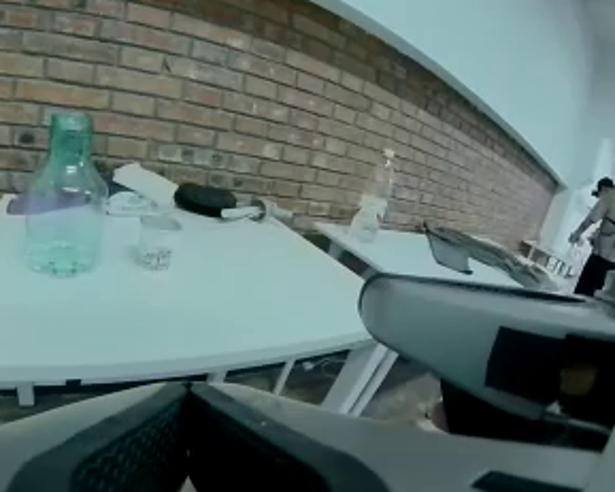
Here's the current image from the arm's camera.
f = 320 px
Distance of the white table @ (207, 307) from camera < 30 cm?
no
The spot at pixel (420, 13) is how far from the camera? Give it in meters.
0.987 m or so.
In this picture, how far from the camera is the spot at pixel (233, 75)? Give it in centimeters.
Somewhere near 81.9 cm.
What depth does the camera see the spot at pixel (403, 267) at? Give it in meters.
It's 1.046 m away.
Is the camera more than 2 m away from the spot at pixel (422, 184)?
no
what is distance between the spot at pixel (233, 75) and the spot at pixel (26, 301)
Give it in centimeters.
Looks like 77.8 cm.
